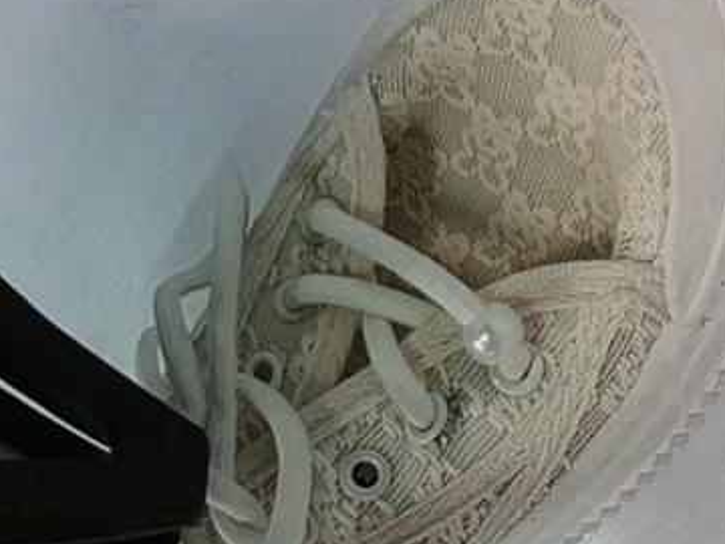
* **deeper object, the point at (581, 264) vs the point at (286, 254):** the point at (286, 254)
* **camera-to-point at (7, 146) distance:** 29.2cm
* **more remote of the point at (617, 412) and the point at (379, 75):** the point at (379, 75)
* **measured depth of the point at (440, 311):** 11.4cm
* **the point at (363, 329) depth (from camera):** 12.0cm
